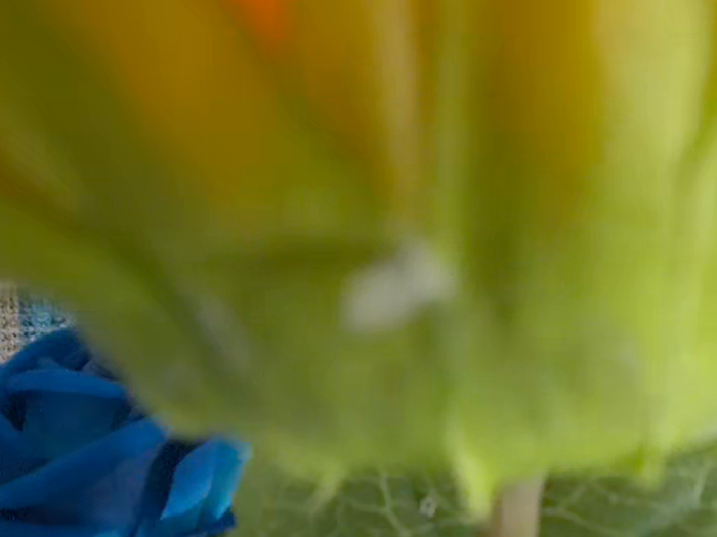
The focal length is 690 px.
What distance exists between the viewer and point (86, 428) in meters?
0.147

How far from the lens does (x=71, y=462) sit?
0.141 m

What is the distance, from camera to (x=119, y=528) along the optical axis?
14.5 cm

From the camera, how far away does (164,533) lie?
15.0 cm
